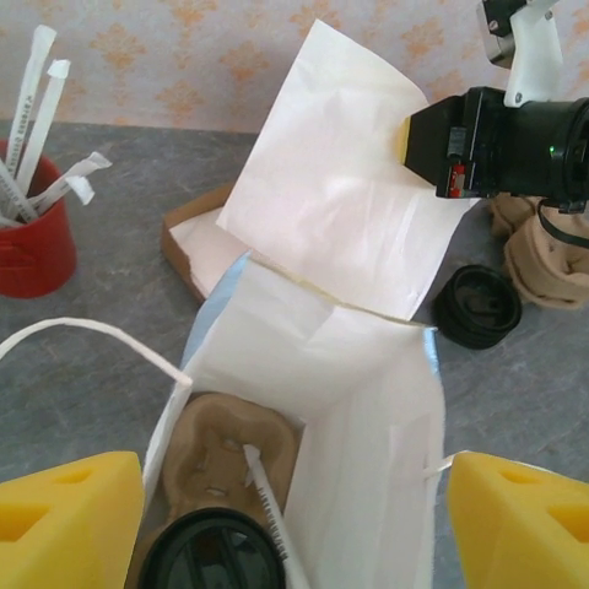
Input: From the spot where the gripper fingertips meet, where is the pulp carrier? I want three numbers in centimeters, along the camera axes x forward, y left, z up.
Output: (35.4, 6.1, -10.6)
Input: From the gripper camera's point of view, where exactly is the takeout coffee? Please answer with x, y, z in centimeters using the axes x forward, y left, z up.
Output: (28.4, 4.7, -15.4)
